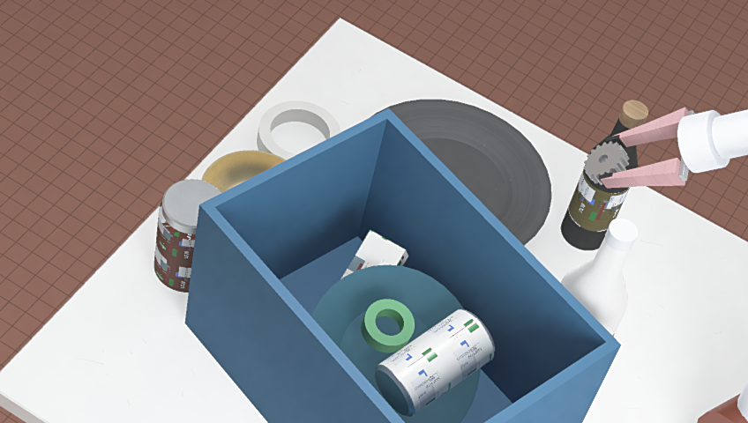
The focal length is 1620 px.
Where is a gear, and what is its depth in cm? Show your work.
Pixel: (606, 160)
Opposite edges: (586, 173), (623, 150)
Span in the image = √((623 - 586)² + (173 - 150)²) = 44 px
Real span ≈ 4.9 cm
Distance = focal length × real span / span in the image = 1620 × 4.9 / 44 = 180.4 cm
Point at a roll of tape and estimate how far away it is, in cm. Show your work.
Pixel: (396, 315)
Opposite edges: (375, 349), (399, 302)
Span in the image = √((399 - 375)² + (349 - 302)²) = 53 px
Real span ≈ 5.9 cm
Distance = focal length × real span / span in the image = 1620 × 5.9 / 53 = 180.3 cm
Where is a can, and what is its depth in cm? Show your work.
Pixel: (435, 362)
Opposite edges: (418, 338), (452, 387)
Span in the image = √((452 - 418)² + (387 - 338)²) = 60 px
Real span ≈ 6.4 cm
Distance = focal length × real span / span in the image = 1620 × 6.4 / 60 = 172.8 cm
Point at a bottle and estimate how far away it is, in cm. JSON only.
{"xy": [596, 199], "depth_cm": 195.1}
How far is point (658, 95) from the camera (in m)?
3.49
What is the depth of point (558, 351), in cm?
174.3
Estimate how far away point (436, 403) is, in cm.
179.6
